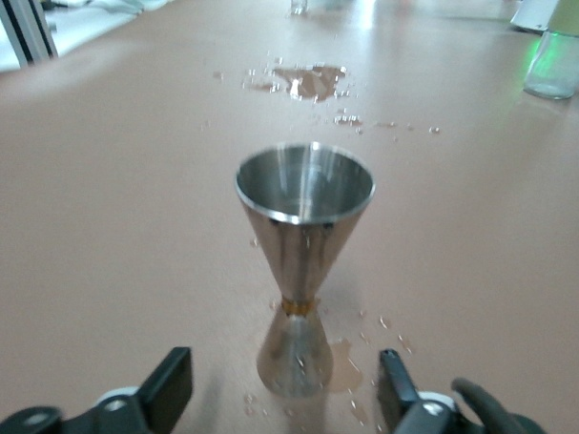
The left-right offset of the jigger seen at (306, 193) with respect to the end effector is 0.010 m to the right.
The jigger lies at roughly 0.147 m from the camera.
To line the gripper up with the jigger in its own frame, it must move 0.079 m up.
